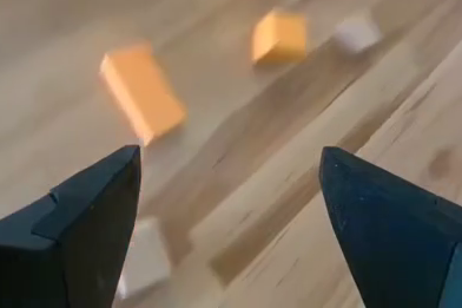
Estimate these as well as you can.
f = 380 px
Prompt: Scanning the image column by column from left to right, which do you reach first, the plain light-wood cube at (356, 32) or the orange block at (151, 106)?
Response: The orange block

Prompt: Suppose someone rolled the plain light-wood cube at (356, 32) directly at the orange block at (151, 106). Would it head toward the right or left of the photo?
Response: Left

